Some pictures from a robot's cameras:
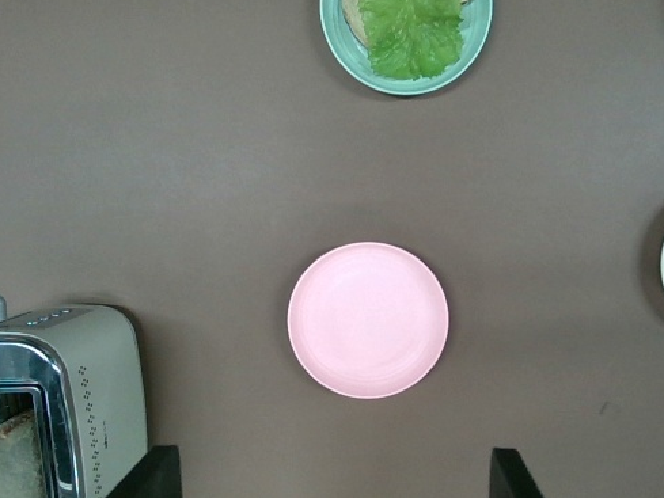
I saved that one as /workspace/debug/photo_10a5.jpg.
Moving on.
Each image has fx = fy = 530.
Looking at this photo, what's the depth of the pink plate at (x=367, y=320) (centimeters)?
It's roughly 66.4 cm from the lens.

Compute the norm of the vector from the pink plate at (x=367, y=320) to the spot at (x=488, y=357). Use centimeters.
They're about 16.4 cm apart.

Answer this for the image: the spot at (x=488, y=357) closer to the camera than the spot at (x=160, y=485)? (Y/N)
N

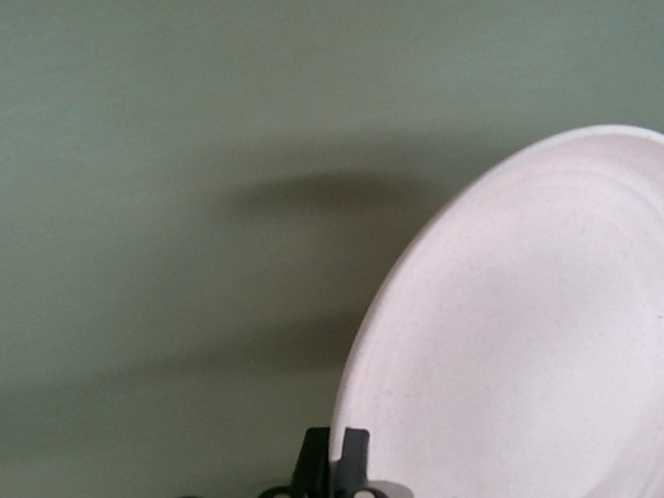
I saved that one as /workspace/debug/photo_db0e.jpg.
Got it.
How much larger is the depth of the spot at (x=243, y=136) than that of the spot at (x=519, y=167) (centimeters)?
Estimated 9.1 cm.

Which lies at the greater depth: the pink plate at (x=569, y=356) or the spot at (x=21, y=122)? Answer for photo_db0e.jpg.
The spot at (x=21, y=122) lies farther out.

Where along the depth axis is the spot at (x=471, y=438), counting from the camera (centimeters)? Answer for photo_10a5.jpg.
Maybe 67.2 cm.

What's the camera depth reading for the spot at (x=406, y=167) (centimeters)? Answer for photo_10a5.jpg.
Its depth is about 64.9 cm.

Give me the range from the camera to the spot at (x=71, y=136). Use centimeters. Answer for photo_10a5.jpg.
The spot at (x=71, y=136) sits about 67.0 cm away.

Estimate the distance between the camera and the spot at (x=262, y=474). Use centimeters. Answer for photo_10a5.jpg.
I'd estimate 69.3 cm.

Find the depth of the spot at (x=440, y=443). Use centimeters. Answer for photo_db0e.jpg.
Maybe 17.1 cm.

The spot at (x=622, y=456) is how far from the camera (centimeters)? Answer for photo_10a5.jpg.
Around 66.0 cm.

